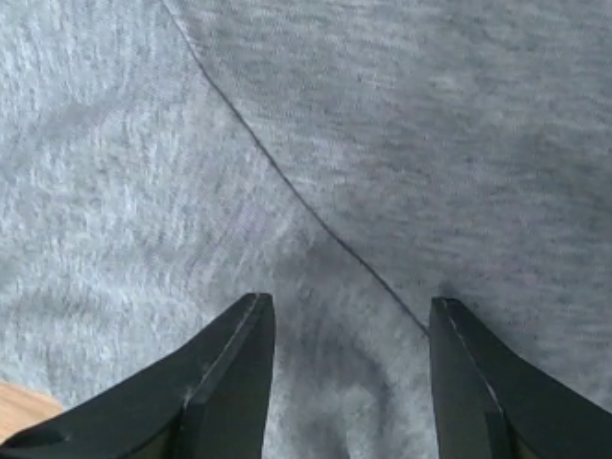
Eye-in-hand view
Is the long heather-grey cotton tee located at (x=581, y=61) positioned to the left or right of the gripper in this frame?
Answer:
right
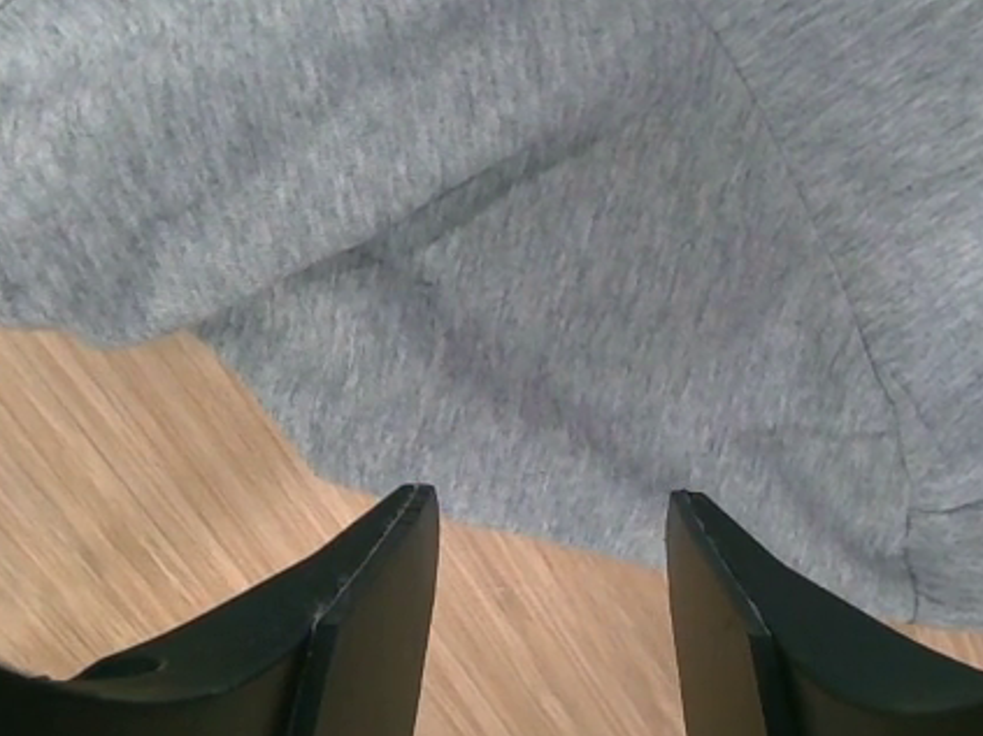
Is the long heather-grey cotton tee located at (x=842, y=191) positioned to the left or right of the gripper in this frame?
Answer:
right
